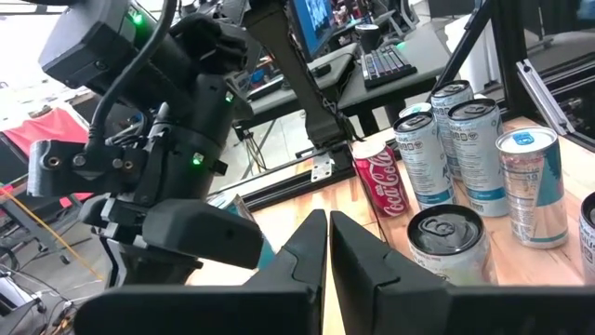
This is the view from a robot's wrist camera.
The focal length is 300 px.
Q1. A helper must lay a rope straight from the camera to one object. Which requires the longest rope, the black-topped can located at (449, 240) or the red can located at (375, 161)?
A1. The red can.

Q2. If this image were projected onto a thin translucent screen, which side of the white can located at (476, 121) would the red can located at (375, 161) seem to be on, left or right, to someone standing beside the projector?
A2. Left.

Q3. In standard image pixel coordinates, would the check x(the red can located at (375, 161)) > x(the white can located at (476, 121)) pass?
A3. No.

